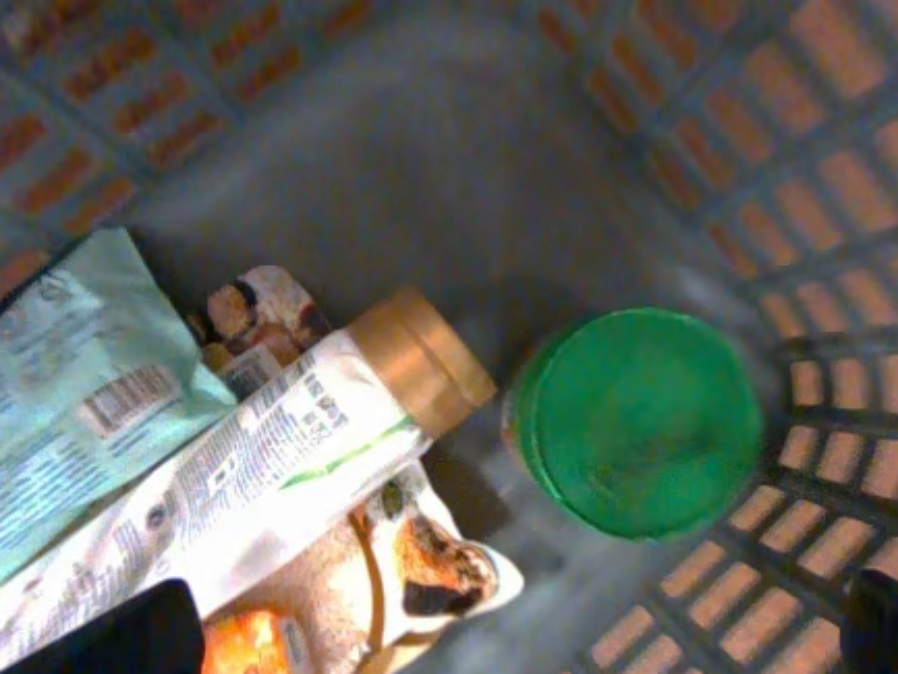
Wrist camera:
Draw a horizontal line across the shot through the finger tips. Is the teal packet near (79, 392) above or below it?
above

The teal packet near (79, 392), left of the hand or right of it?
left

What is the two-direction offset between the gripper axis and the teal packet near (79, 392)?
left 5.5 inches; down 1.0 inches

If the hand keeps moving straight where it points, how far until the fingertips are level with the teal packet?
roughly 4.5 inches

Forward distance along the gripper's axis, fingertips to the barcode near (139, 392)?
roughly 4.5 inches

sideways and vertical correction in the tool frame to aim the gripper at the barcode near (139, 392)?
left 4.8 inches; down 1.0 inches

